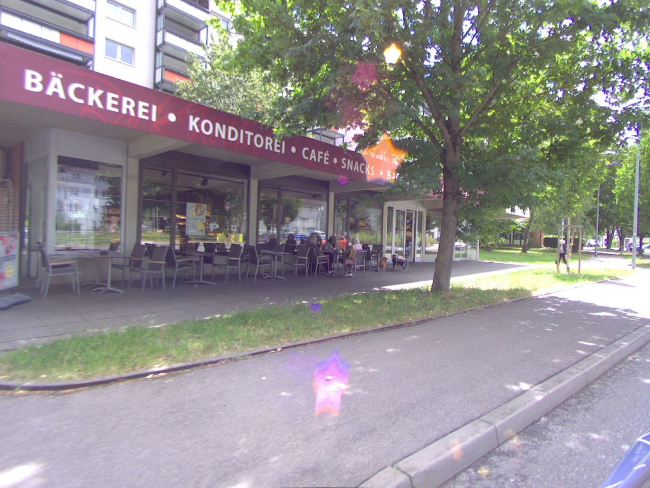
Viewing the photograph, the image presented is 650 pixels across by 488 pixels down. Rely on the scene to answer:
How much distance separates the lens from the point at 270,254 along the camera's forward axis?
42.3 feet

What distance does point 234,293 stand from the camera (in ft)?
28.9

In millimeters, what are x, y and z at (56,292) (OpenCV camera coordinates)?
(-5172, 896, 7791)

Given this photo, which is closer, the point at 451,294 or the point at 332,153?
the point at 451,294

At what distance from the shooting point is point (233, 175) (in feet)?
38.6

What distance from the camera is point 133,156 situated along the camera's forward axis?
9.48 meters

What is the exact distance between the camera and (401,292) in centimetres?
925

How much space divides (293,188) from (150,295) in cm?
907

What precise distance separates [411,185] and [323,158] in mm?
3998

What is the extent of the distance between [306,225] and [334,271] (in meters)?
9.49

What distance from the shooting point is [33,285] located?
322 inches

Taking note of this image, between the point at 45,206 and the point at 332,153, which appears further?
the point at 332,153

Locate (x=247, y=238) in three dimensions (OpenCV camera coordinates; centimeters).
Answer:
(-235, -15, 1218)

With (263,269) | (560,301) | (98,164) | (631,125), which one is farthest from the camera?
(263,269)

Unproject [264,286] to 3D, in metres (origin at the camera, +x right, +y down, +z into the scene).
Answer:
(-1.48, 1.01, 9.92)

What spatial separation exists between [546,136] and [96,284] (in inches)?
387

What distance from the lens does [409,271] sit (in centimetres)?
1524

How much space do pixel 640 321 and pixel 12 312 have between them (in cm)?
1012

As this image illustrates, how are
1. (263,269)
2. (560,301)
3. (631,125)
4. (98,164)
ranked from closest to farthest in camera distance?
(631,125)
(560,301)
(98,164)
(263,269)

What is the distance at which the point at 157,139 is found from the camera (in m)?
8.59

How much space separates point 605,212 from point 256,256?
4096 centimetres

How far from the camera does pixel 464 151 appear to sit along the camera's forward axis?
9508 mm
